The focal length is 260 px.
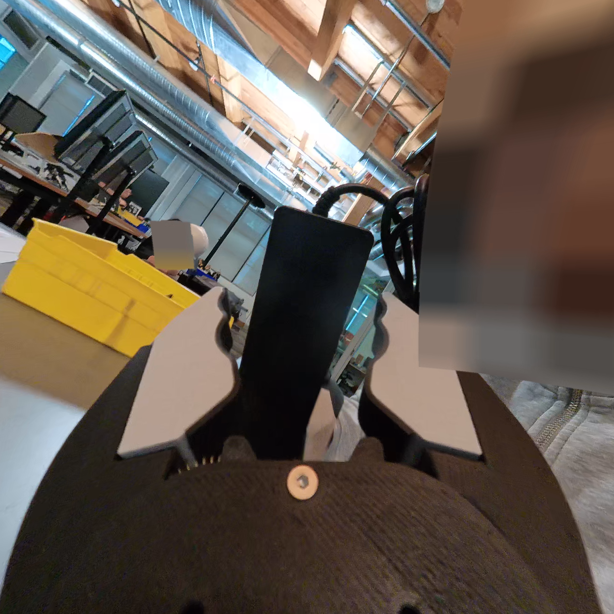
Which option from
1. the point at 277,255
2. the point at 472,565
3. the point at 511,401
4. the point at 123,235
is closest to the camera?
the point at 472,565

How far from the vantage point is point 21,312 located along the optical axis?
0.314 meters

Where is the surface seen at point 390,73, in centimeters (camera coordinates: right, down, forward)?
(79.8, -222.3, 244.8)

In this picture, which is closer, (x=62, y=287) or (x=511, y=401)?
(x=511, y=401)

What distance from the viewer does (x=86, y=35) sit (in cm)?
410.7

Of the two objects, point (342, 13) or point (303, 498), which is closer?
point (303, 498)

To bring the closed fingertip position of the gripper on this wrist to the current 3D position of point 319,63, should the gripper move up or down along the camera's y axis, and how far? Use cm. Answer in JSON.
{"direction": "up", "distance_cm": 233.3}

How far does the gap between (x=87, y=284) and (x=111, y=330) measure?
0.067 m

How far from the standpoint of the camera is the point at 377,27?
90.03 inches

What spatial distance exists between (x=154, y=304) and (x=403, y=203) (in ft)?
8.056

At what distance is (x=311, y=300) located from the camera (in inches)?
5.33

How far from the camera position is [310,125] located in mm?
2608

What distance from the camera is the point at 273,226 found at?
0.127 meters

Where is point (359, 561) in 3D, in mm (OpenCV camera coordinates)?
(8, 40, 41)

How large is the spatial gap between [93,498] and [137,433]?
0.013m

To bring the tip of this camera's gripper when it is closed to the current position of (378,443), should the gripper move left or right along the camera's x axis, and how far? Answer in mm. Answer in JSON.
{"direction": "right", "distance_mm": 18}

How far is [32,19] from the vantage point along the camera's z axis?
4.428 m

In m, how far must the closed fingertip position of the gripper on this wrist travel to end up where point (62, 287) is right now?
0.369

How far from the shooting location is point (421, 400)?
70mm

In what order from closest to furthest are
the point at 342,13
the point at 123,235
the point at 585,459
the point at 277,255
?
1. the point at 277,255
2. the point at 585,459
3. the point at 342,13
4. the point at 123,235

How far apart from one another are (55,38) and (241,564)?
7.941m

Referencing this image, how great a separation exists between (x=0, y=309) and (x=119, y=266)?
0.233 metres

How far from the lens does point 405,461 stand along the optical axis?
2.60 inches

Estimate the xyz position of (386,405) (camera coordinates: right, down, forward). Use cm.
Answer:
(2.1, 2.6, 6.8)

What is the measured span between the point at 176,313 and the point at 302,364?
0.952 ft

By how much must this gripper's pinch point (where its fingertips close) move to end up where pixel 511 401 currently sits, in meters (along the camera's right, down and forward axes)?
(0.185, 0.095, 0.088)
